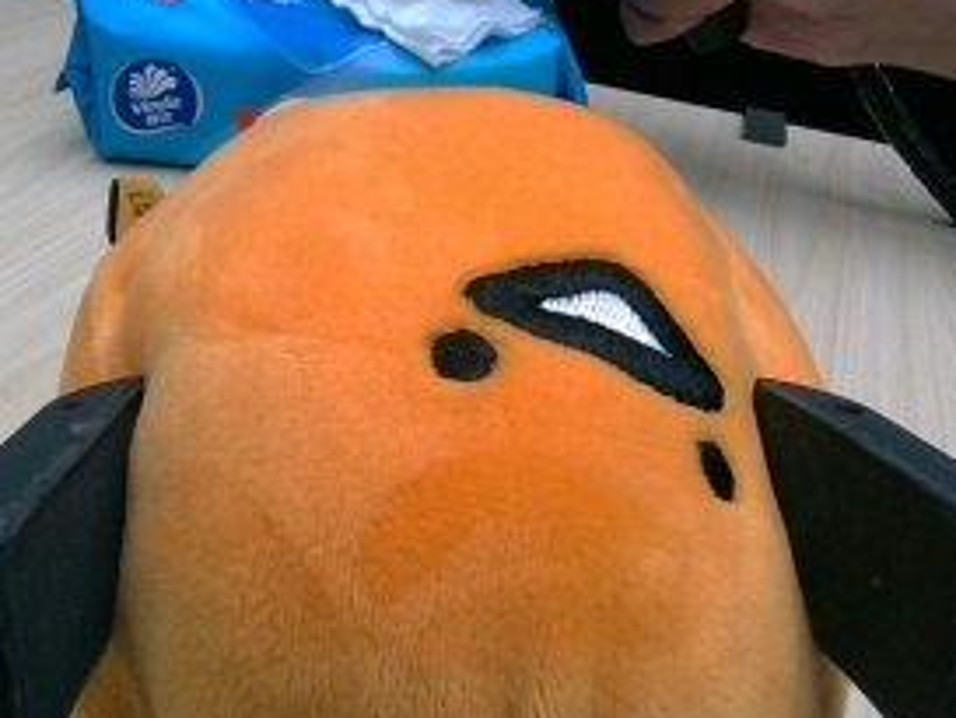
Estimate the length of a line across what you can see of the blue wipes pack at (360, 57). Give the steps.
Physical size ≈ 19.4 cm
Endpoints: (68, 57), (572, 57)
Size in pixels = 572 - 68 = 504 px
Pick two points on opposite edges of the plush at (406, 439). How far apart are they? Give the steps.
Physical size ≈ 6.7 cm
Endpoints: (134, 439), (758, 439)
Size in pixels = 758 - 134 = 624 px
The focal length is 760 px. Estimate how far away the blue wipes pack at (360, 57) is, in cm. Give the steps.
Depth = focal length × physical size / size in pixels = 760 × 19.4 / 504 = 29.3 cm
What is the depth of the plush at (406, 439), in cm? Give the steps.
Depth = focal length × physical size / size in pixels = 760 × 6.7 / 624 = 8.2 cm
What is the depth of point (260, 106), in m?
0.291
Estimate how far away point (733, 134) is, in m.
0.387
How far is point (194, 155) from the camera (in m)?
0.306
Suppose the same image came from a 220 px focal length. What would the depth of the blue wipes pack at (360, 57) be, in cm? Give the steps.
Depth = focal length × physical size / size in pixels = 220 × 19.4 / 504 = 8.5 cm
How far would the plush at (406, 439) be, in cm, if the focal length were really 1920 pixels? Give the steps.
Depth = focal length × physical size / size in pixels = 1920 × 6.7 / 624 = 20.6 cm
